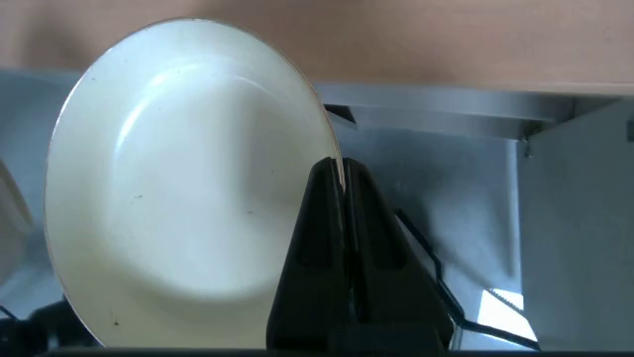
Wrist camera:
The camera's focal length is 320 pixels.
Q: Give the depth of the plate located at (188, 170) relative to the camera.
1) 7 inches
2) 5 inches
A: 1
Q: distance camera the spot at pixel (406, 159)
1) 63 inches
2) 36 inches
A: 2
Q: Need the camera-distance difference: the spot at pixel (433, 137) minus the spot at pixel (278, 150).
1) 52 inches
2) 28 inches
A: 2
